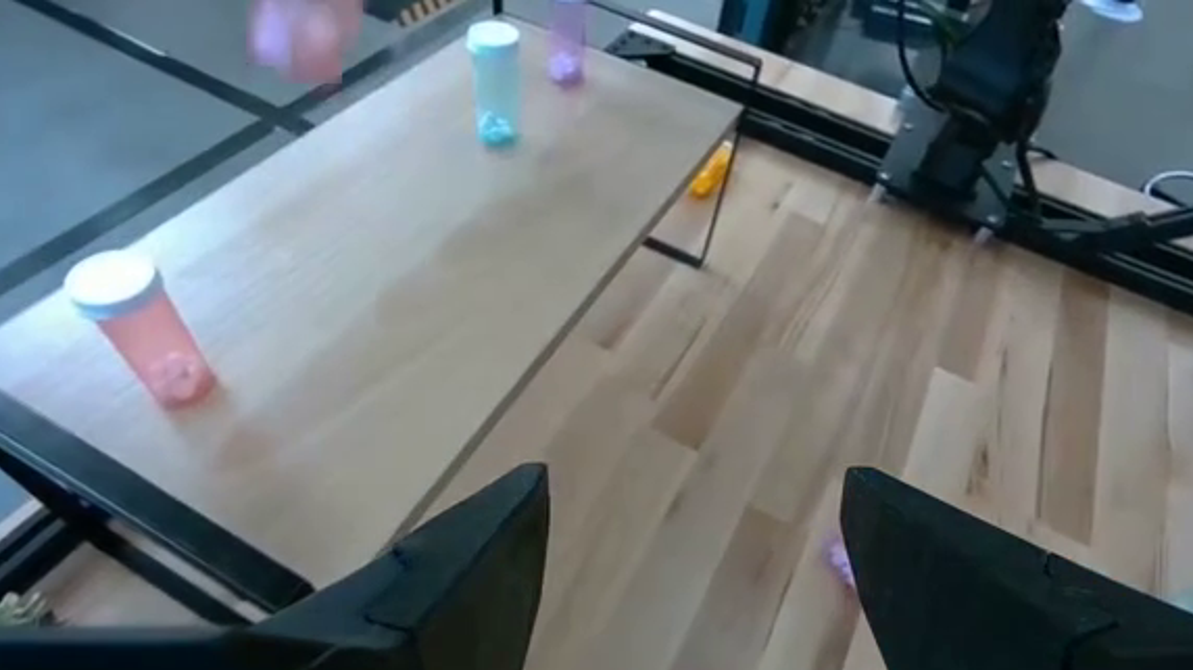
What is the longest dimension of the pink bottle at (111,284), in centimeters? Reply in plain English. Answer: At its longest, the pink bottle at (111,284) measures roughly 6.5 centimeters.
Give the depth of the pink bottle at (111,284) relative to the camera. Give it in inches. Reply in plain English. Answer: The depth of the pink bottle at (111,284) is 9.0 inches.
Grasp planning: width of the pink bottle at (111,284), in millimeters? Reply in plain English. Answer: The real width of the pink bottle at (111,284) is roughly 24 millimeters.
